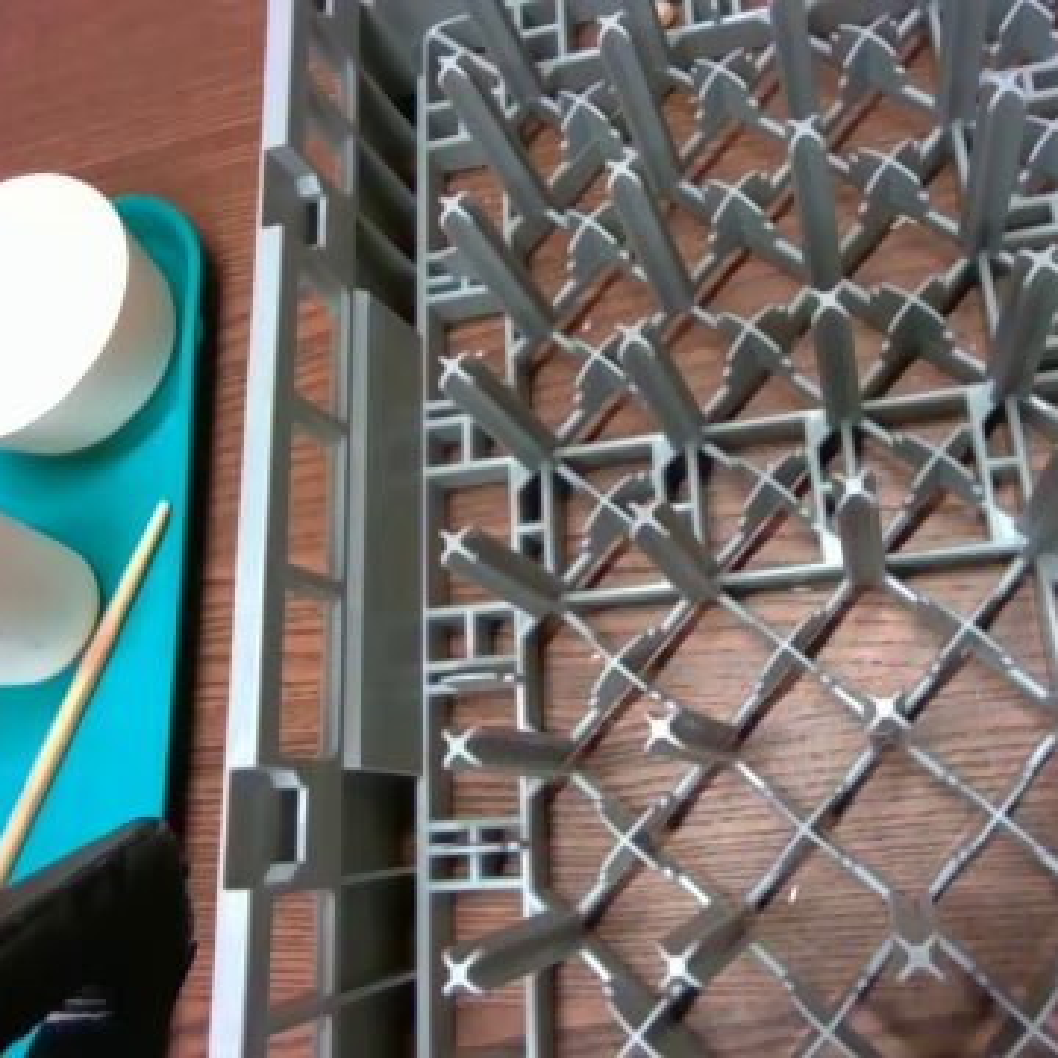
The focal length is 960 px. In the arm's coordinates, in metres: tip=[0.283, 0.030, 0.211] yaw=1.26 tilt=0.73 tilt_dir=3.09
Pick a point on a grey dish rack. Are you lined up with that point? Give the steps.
Grey dish rack: pixel (886, 442)
Spot straight below the gripper: (794, 819)
Gap right in the image ≈ 0.035 m
Gap up in the image ≈ 0.118 m
Image right, in the arm's axes = (cos(yaw), sin(yaw)) = (cos(1.26), sin(1.26)) = (0.306, 0.952)
Image up, in the arm's axes = (-sin(yaw), cos(yaw)) = (-0.952, 0.306)
Move = gap right × image right + gap up × image up = 0.035 × (0.306, 0.952) + 0.118 × (-0.952, 0.306) = (-0.102, 0.069) m
Target = tip + move = (0.283, 0.030) + (-0.102, 0.069) = (0.181, 0.099) m
Distance to move = √((-0.102)² + 0.069²) = 0.123 m
Lined up (within 0.02 m)? 0.123 ≥ 0.02, so no
